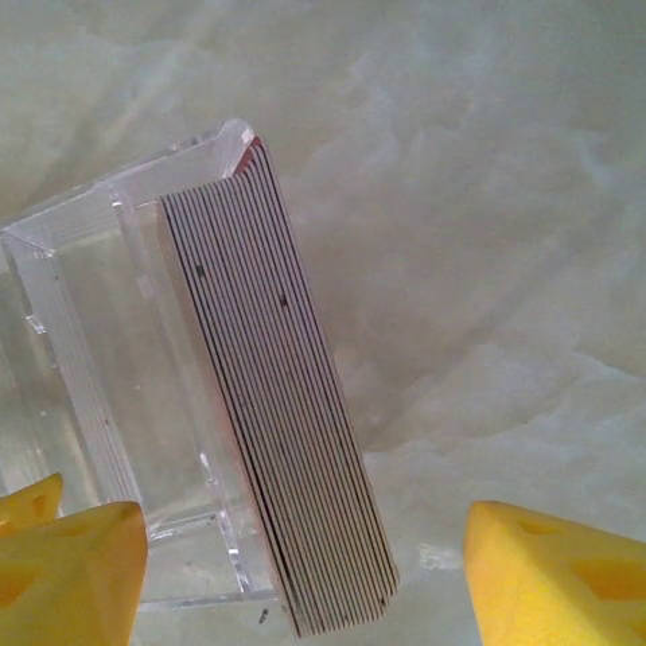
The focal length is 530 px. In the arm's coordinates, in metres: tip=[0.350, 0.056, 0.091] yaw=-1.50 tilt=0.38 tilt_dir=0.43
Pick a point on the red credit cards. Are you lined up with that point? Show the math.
Red credit cards: at (268, 404)
Where the gripper would land: (306, 523)
Error right in the image ≈ -0.007 m
Error up in the image ≈ 0.022 m
Image right, in the arm's axes = (cos(yaw), sin(yaw)) = (cos(-1.50), sin(-1.50)) = (0.071, -0.997)
Image up, in the arm's axes = (-sin(yaw), cos(yaw)) = (0.997, 0.071)
Move = error right · image right + error up · image up = -0.007 · (0.071, -0.997) + 0.022 · (0.997, 0.071) = (0.021, 0.009) m
Goal = tip + move = (0.350, 0.056) + (0.021, 0.009) = (0.371, 0.065) m
Length of the move = √(0.021² + 0.009²) = 0.023 m
Lined up (within 0.02 m)? 0.023 ≥ 0.02, so no
